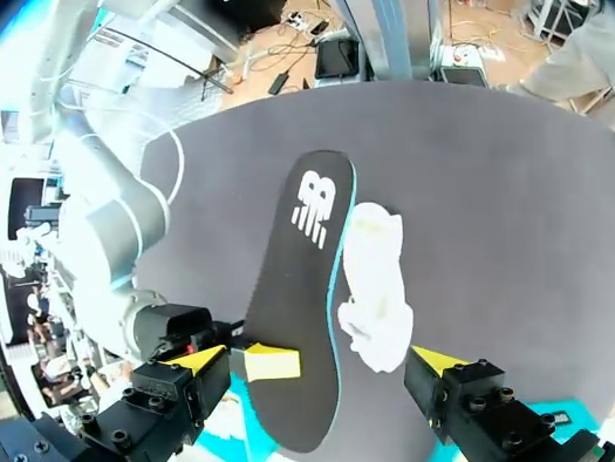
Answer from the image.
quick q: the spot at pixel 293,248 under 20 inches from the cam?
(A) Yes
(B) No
A
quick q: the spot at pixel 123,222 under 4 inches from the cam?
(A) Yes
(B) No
B
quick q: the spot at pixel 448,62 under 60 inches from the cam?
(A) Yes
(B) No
A
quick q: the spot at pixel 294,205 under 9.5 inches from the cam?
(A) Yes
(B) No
A
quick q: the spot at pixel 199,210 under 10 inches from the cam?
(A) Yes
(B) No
B
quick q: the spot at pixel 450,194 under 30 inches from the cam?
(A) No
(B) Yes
B
